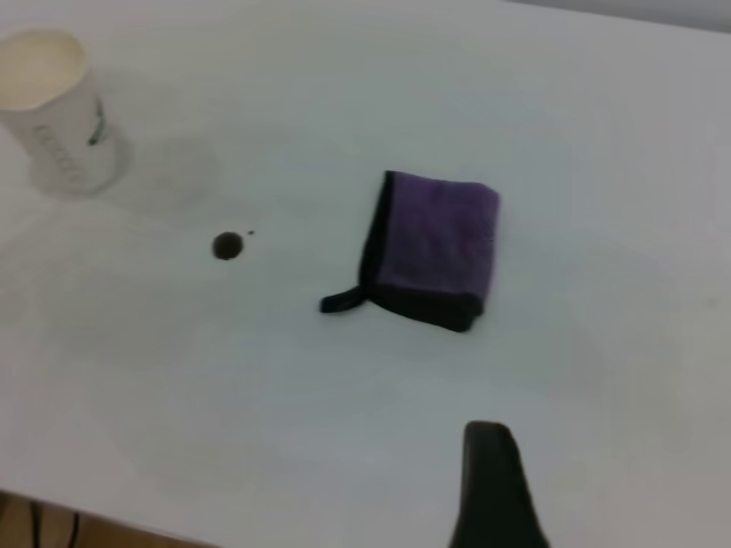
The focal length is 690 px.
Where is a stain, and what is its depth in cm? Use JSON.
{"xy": [226, 244], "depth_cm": 58.0}
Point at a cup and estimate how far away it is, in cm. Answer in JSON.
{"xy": [51, 109], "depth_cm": 51.6}
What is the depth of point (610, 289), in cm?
55.0
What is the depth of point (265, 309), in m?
0.549
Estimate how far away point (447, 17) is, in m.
0.707
